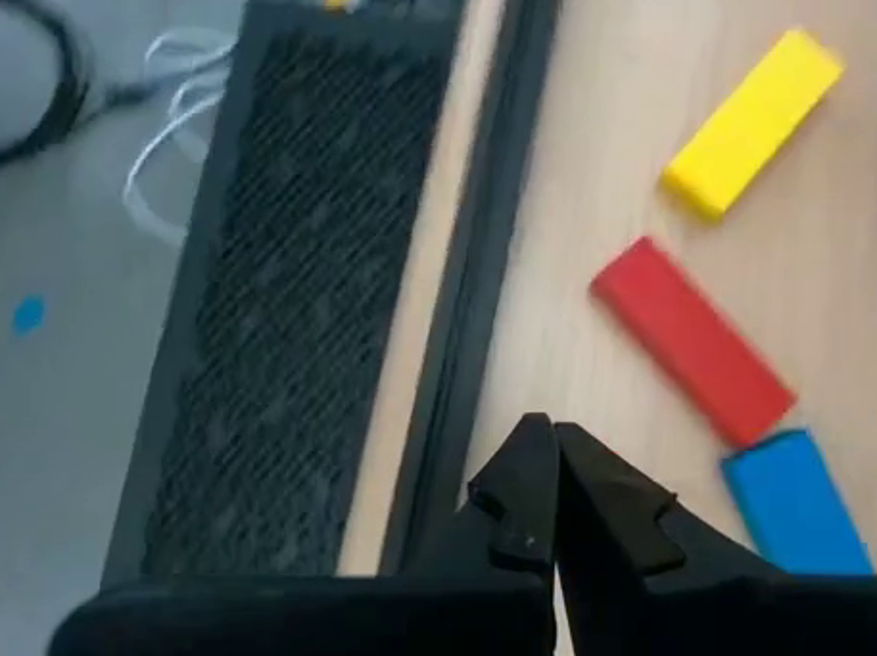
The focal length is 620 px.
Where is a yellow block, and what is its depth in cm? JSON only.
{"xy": [753, 121], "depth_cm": 21.8}
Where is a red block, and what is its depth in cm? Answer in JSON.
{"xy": [691, 344], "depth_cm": 20.6}
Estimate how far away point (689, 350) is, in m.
0.21
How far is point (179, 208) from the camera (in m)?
1.10
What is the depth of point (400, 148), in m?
0.52
